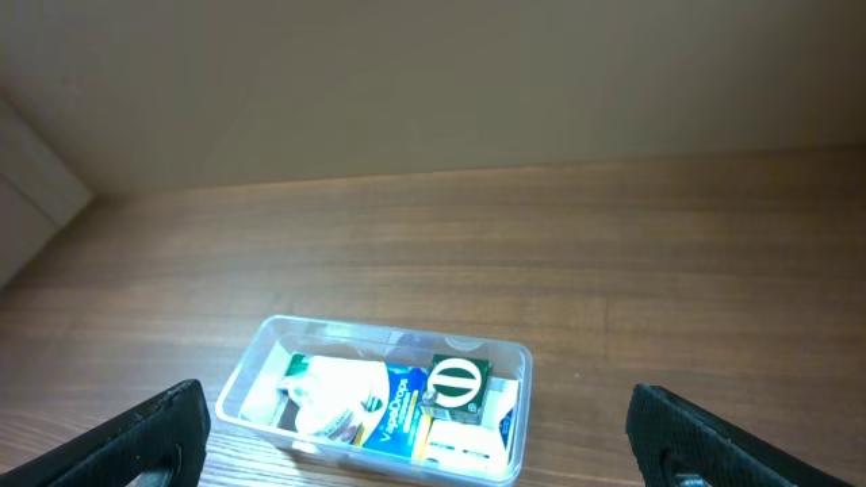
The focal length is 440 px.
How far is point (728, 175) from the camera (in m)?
0.677
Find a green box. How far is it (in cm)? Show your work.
Location: (452, 401)
Edges: (449, 420), (461, 357)
Apparent size = sqrt((461 - 449)**2 + (420 - 357)**2) = 64 px
True size ~ 6.4 cm
Distance = focal length * true size / apparent size = 440 * 6.4 / 64 = 44.0 cm
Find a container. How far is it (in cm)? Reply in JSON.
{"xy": [305, 336], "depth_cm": 53.8}
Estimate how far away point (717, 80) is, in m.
0.627
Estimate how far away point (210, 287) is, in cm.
73.3
